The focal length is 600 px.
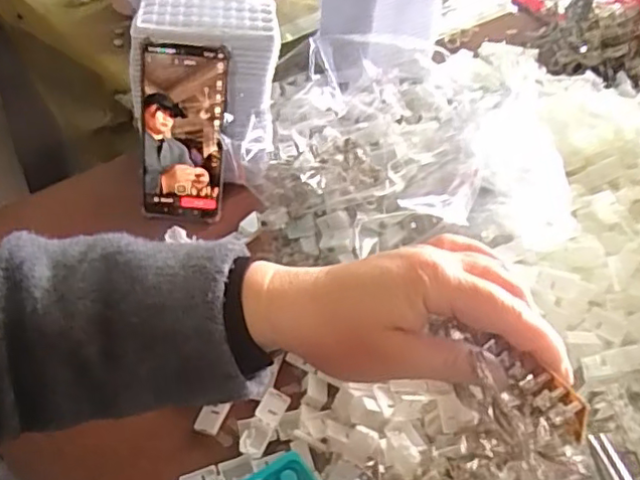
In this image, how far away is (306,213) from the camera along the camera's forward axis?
536 mm

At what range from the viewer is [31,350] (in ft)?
0.979

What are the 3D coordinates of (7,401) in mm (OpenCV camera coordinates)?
(-170, 87, 300)

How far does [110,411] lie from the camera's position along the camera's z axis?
1.074ft

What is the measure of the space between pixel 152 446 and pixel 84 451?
0.170 ft

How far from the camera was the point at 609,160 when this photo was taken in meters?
0.632

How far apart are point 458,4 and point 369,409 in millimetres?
785

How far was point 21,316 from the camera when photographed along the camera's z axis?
297 millimetres

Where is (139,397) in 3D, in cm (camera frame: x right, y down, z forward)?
(-10.1, 8.8, 31.7)

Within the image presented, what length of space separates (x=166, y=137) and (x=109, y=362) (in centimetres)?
30.2

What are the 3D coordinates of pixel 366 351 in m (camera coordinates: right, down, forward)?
(0.019, 0.052, 0.278)

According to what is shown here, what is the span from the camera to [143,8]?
55.1 cm

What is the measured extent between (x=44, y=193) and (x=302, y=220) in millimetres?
290

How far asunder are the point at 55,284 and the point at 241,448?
0.636 ft

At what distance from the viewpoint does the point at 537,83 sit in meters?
0.864

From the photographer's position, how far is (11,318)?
29.8 cm

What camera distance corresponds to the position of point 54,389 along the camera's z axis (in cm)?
31.0

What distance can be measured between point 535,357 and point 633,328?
285 mm
